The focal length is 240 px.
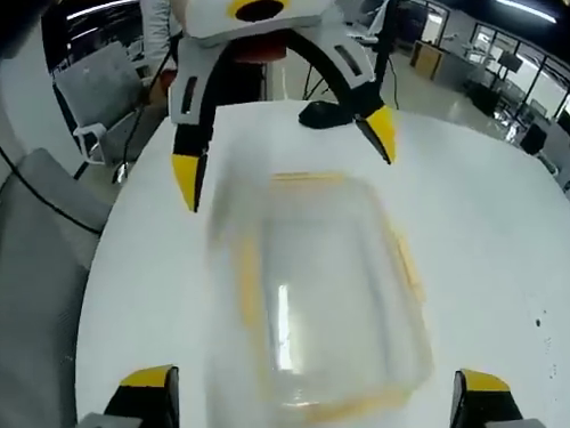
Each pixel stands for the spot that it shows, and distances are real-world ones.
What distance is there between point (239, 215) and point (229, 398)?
0.19 m

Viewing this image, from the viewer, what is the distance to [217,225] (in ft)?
0.86

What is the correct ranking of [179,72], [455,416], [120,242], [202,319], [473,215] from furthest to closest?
1. [473,215]
2. [120,242]
3. [202,319]
4. [179,72]
5. [455,416]

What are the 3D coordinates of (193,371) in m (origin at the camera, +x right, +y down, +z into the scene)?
(-0.084, 0.130, 0.164)

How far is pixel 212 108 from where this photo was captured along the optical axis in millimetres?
163

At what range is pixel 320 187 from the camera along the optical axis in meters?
0.30

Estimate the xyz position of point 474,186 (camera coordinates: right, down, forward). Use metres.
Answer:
(0.326, -0.065, 0.323)

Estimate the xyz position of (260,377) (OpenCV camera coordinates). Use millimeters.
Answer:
(-24, 131, 162)

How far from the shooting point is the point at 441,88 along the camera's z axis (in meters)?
3.37

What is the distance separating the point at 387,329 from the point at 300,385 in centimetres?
9.3

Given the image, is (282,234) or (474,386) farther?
(282,234)

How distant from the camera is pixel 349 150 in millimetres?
358

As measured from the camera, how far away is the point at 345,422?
0.13m

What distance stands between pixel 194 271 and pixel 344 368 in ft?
0.56

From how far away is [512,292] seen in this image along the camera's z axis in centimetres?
19.5

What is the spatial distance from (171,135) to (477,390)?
510mm

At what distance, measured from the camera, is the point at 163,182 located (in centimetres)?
31.8

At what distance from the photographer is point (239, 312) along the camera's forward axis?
200 millimetres

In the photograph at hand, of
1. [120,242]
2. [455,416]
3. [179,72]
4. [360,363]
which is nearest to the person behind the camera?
[455,416]

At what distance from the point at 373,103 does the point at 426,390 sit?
0.25 m

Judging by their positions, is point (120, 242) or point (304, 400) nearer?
point (304, 400)

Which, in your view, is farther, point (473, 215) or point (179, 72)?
point (473, 215)
